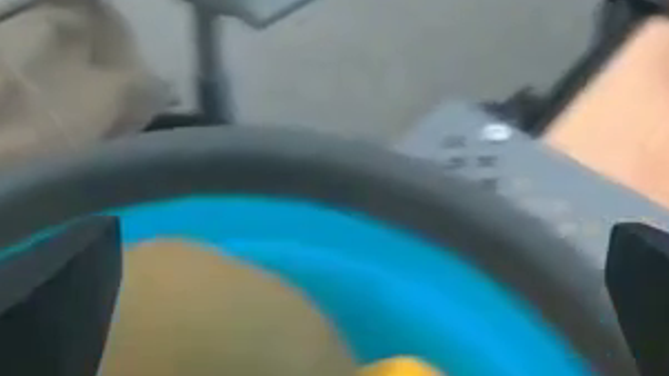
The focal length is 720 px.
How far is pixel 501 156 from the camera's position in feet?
0.932

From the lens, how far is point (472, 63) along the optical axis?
186.8cm

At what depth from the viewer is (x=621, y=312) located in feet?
0.343

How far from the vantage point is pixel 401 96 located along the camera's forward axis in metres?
1.801

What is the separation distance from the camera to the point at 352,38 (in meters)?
1.969

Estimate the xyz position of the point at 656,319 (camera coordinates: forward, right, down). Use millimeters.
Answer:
(96, 41, 17)

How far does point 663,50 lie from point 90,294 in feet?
1.826

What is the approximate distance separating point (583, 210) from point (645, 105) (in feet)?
0.965

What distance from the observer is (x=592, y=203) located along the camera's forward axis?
0.869 feet

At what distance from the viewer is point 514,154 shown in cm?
28.4

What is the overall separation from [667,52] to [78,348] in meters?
0.559

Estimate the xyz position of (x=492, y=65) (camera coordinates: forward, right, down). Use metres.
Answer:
(1.855, 0.408, -0.318)

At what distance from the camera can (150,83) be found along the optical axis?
633mm

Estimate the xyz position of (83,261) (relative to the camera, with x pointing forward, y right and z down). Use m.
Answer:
(0.091, -0.032, 0.009)

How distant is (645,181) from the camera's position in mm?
472

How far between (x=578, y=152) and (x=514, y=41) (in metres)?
1.501
